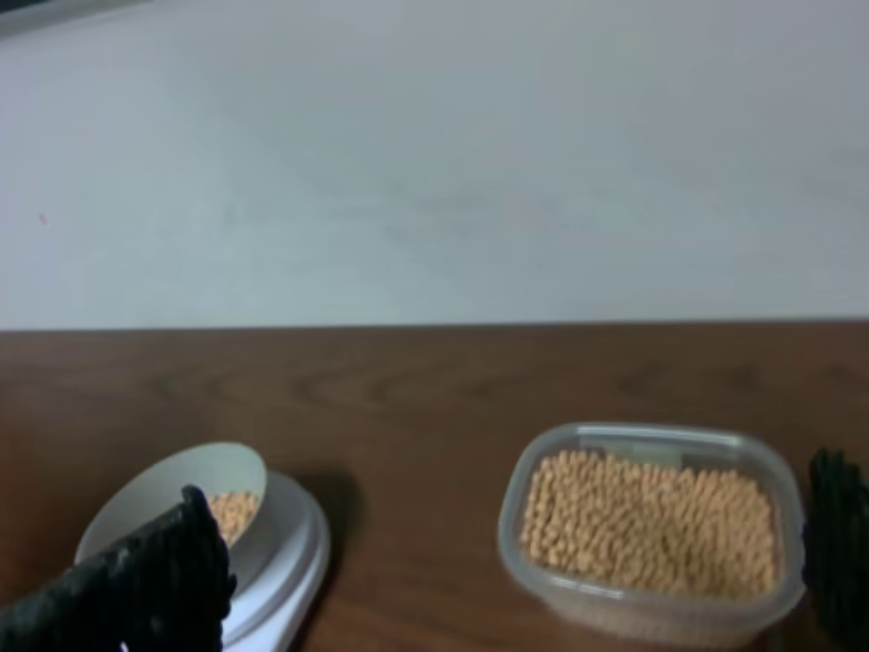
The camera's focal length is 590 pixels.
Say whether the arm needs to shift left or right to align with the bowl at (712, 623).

right

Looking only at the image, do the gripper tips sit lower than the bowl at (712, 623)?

nope

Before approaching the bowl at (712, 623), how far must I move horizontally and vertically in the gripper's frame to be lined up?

right: 4.0 inches, down: 6.7 inches

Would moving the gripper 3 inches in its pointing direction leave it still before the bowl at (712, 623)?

yep

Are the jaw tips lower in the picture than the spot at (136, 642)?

nope

